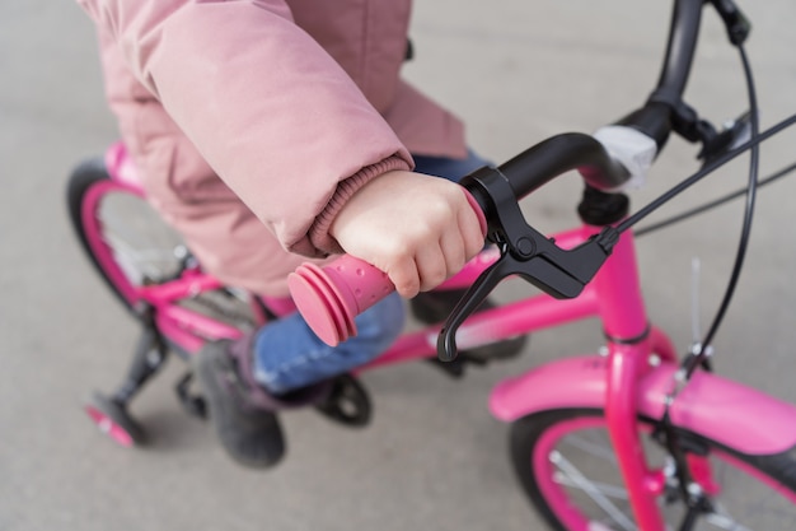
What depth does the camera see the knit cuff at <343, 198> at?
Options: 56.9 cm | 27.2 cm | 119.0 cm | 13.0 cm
56.9 cm
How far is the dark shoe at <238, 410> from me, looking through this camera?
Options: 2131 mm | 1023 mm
1023 mm
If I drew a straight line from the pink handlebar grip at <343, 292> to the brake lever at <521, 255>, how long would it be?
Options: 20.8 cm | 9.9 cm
9.9 cm
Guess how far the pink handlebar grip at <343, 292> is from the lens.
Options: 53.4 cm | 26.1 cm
53.4 cm
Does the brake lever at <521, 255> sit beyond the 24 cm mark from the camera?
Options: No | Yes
Yes
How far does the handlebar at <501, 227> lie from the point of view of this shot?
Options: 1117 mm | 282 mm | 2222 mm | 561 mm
561 mm
